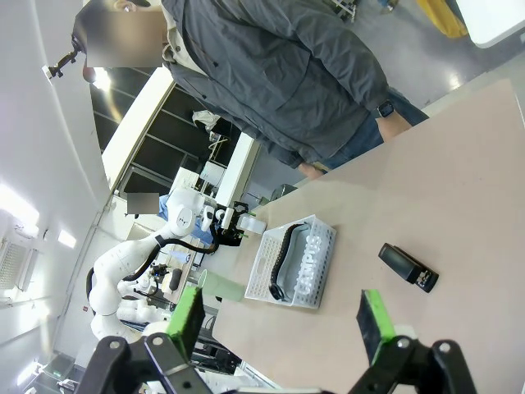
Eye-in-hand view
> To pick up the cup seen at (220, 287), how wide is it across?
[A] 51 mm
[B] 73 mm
[B] 73 mm
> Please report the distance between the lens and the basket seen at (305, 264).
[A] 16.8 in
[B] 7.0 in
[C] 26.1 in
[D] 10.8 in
[C] 26.1 in
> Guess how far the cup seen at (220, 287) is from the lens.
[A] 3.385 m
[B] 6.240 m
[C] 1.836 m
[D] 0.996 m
[D] 0.996 m
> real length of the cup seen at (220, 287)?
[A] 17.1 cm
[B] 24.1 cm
[A] 17.1 cm
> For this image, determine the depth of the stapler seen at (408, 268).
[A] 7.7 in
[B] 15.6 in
[B] 15.6 in
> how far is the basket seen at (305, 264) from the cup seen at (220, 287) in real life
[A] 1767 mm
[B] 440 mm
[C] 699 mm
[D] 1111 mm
[B] 440 mm
